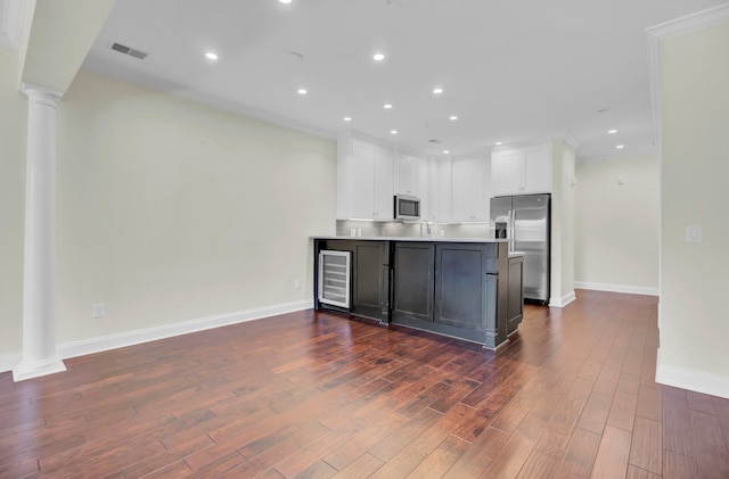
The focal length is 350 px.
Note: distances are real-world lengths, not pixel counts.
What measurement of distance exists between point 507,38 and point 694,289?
2.31 meters

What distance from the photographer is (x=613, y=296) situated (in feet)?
20.3

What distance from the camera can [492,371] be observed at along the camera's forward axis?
281 centimetres

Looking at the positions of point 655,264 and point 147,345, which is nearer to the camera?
point 147,345

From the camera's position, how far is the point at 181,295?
3.79 metres

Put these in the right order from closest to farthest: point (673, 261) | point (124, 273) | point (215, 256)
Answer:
point (673, 261) < point (124, 273) < point (215, 256)

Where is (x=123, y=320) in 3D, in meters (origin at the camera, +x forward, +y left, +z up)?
(3.37, 2.34, -0.79)

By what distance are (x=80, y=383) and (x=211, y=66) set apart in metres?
2.83

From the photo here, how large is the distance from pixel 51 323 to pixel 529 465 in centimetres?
357

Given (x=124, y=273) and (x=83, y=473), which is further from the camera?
(x=124, y=273)

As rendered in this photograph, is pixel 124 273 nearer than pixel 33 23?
No

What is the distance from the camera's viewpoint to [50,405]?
2.23 metres

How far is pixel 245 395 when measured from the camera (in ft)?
7.86

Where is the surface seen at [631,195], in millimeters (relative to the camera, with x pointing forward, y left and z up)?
(6516, -5011, 833)

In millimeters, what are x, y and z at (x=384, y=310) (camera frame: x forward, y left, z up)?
(4281, -246, -871)

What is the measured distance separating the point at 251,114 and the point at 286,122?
0.51 metres

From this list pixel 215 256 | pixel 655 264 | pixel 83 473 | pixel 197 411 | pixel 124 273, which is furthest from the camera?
pixel 655 264

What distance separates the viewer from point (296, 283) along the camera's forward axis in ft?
16.2

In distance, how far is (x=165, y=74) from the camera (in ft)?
11.1

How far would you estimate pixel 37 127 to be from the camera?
2758mm

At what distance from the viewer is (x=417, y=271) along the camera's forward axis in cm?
400

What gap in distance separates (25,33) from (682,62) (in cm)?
458

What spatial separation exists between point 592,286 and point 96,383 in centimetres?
790
